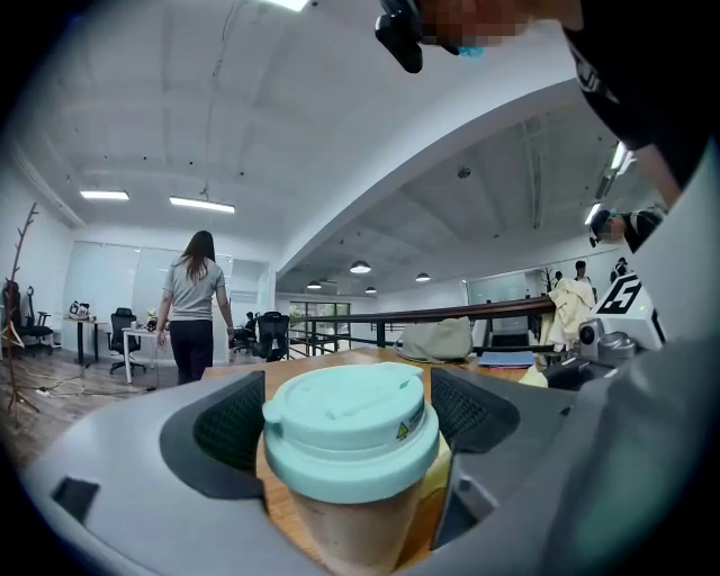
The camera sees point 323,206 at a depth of 2260 millimeters.
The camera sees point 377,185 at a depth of 1425 millimeters.
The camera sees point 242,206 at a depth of 3384 millimeters.
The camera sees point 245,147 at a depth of 2076 millimeters.
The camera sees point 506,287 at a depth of 5249 millimeters.
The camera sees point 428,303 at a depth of 6665 millimeters.
